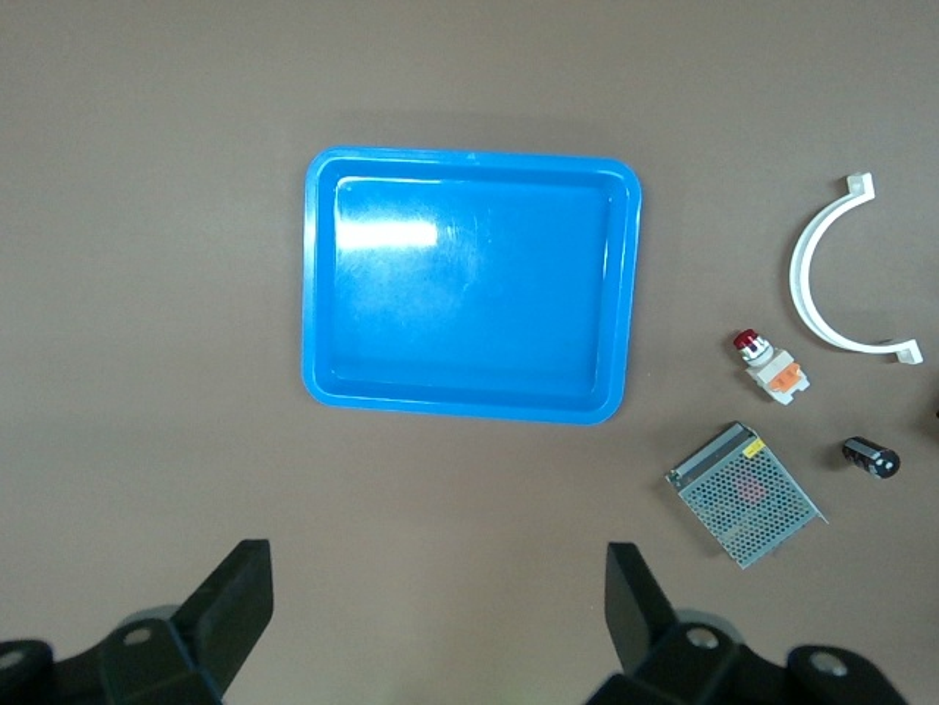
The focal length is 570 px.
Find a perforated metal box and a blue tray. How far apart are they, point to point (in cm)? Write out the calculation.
Perforated metal box: at (735, 485), depth ≈ 57.5 cm
Blue tray: at (467, 275), depth ≈ 59.9 cm
Difference in the image plane ≈ 34.8 cm
Depth difference = 59.9 − 57.5 = 2.4 cm
Distance = √(difference in the image plane² + depth difference²) = √(34.8² + 2.4²) = 34.9 cm
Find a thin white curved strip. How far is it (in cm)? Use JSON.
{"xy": [907, 353], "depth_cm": 56.2}
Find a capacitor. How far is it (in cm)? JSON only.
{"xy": [875, 458], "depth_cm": 55.3}
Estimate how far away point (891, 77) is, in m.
0.551
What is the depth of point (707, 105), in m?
0.564
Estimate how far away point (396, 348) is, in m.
0.613
